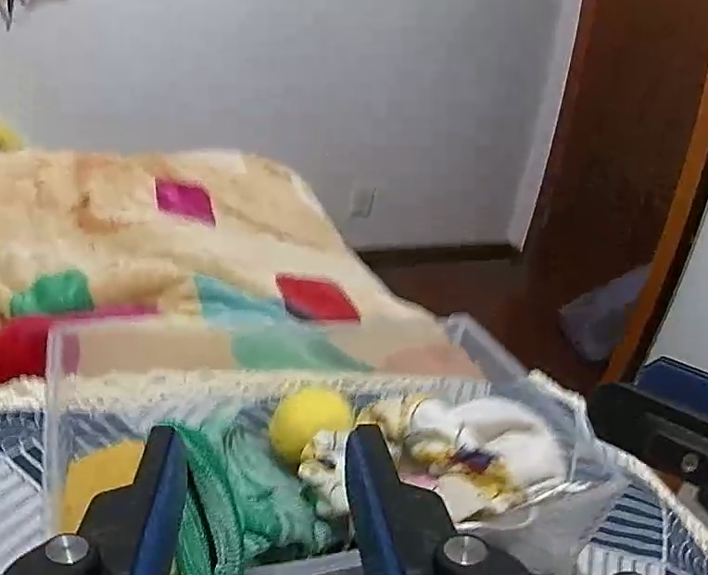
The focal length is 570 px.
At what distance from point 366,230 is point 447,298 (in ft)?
1.23

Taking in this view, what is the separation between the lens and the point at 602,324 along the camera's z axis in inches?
66.79

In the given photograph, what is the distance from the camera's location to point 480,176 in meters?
2.20

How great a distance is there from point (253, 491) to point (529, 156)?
232.8 cm

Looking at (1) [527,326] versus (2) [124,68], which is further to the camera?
(1) [527,326]

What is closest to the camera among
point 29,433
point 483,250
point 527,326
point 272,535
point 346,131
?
point 272,535

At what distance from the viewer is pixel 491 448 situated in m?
0.23

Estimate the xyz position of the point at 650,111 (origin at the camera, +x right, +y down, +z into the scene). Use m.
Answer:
(1.078, -0.622, 1.780)

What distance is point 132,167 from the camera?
75.6 centimetres

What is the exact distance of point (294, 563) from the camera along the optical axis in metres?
0.17

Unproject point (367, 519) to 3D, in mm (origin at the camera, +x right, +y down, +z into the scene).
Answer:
(3, 42, 98)

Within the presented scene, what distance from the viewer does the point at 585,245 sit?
6.853 ft

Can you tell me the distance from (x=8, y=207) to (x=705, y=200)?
137.8 centimetres

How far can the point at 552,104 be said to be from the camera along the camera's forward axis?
217.0cm

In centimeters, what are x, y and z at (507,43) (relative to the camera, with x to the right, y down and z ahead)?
(59.7, -90.3, 194.9)

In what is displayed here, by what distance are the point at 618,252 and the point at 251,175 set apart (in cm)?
158.0

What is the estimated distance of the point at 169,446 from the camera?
111 millimetres

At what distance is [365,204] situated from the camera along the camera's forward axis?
1.96 meters

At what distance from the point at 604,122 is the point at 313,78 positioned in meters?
1.13

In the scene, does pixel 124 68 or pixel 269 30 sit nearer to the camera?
pixel 124 68

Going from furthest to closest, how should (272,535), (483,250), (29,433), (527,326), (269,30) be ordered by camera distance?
(483,250)
(527,326)
(269,30)
(29,433)
(272,535)

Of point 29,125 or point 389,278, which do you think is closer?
point 29,125

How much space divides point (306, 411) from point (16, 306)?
39.0cm
